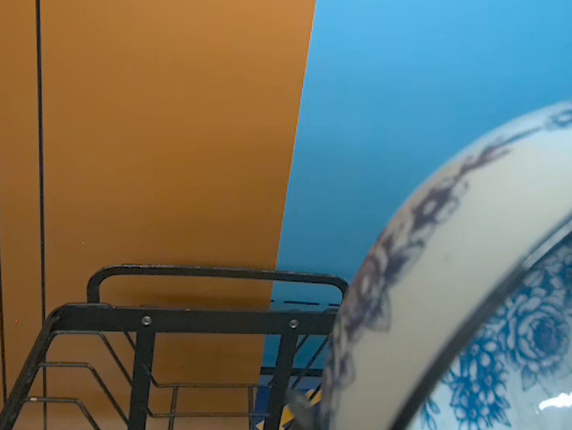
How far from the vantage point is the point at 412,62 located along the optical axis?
42.6 cm

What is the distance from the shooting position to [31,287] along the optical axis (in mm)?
514

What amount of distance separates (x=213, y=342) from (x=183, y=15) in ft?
0.978

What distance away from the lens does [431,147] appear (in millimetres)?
463

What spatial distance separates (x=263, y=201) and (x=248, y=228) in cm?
2.9

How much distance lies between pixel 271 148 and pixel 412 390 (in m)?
0.400

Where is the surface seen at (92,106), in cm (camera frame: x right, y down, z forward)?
(-15.2, -8.4, 43.5)

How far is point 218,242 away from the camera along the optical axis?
50.0 cm

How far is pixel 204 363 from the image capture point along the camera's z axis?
0.565 meters

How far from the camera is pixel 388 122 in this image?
45.1 cm

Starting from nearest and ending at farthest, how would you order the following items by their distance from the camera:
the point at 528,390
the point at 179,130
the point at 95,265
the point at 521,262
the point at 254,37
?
1. the point at 521,262
2. the point at 528,390
3. the point at 254,37
4. the point at 179,130
5. the point at 95,265

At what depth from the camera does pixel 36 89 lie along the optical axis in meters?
0.428

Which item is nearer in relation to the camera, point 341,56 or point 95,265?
point 341,56

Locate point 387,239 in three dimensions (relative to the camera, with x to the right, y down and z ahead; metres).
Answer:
(0.017, 0.003, 0.086)

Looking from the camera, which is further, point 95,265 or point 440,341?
point 95,265

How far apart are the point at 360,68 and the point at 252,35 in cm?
9.2

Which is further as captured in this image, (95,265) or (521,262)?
(95,265)

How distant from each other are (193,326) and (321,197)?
0.552 feet

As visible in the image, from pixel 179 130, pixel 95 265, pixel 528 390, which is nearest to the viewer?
pixel 528 390

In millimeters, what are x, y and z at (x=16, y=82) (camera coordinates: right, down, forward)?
(-205, -98, 425)

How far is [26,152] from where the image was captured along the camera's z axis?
45.2cm

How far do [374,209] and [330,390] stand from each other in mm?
412

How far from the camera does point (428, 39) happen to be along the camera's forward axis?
417mm
